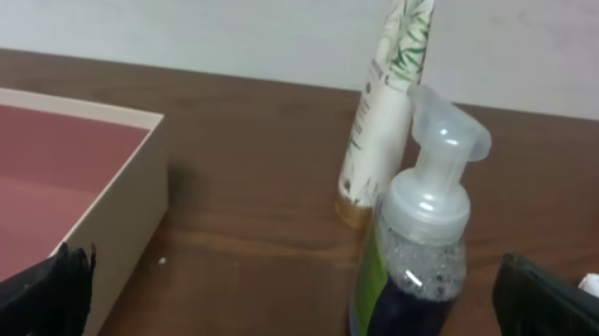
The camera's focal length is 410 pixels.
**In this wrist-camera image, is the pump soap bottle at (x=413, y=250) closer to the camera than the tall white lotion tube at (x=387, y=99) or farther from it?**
closer

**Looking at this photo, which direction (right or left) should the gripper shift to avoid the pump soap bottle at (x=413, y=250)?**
left

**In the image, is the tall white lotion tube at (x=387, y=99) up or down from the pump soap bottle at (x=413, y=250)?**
up

